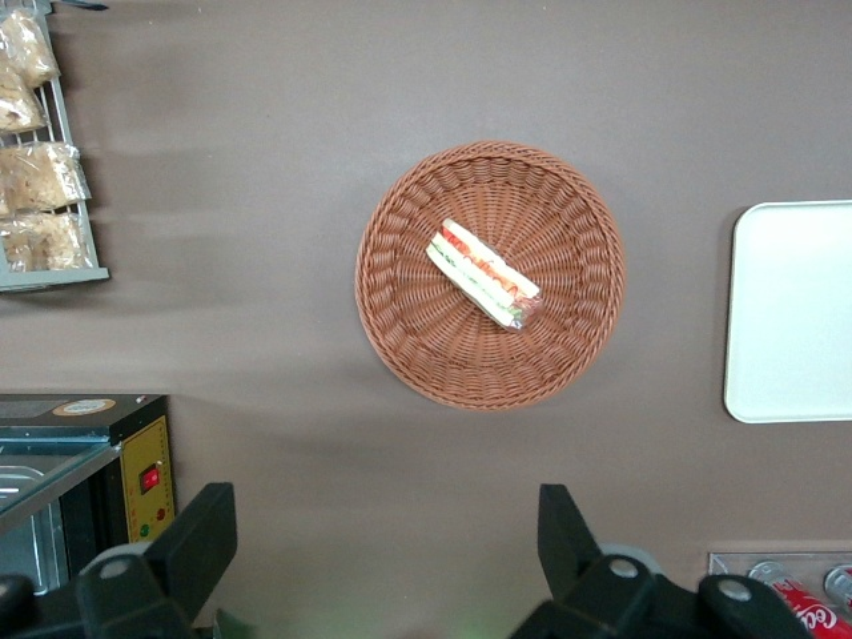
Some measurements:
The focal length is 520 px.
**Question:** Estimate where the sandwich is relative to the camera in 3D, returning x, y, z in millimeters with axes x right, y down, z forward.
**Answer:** (56, -52, 533)

